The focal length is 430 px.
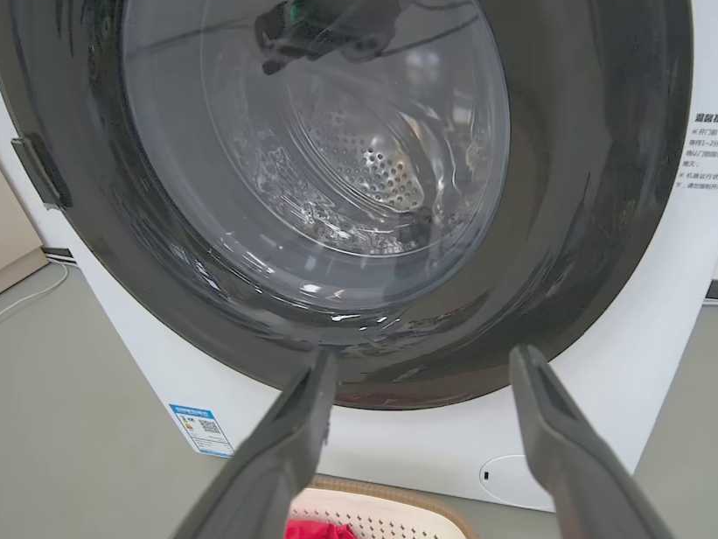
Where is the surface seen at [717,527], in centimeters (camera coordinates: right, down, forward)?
(46.7, 33.4, 46.9)

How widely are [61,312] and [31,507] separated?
0.68 meters

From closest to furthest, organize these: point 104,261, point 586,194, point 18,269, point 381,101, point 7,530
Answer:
1. point 586,194
2. point 381,101
3. point 104,261
4. point 7,530
5. point 18,269

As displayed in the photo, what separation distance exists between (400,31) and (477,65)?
0.202ft

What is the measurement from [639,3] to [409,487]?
0.58 metres

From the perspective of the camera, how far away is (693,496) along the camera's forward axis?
0.51 metres

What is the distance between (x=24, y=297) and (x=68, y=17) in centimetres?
129.4

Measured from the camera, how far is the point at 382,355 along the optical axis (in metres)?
0.42

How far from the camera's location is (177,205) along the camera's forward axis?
17.95 inches

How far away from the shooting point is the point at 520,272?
0.32 m

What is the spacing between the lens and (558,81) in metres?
0.25

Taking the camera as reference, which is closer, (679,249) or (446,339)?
(679,249)

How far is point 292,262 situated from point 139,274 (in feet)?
0.51

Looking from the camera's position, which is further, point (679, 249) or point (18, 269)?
point (18, 269)

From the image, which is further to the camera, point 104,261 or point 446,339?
point 104,261

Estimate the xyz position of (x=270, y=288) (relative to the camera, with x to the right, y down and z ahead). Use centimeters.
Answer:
(-9.0, 2.1, 46.6)

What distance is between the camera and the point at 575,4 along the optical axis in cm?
23.1

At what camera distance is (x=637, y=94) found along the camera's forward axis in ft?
0.76

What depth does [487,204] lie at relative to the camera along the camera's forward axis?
0.33m

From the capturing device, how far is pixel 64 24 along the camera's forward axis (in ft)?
1.19

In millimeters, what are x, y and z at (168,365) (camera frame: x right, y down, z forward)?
(-252, 129, 603)

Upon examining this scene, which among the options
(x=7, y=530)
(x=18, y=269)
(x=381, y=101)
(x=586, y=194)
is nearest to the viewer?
(x=586, y=194)

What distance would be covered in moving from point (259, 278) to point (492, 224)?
0.833 feet
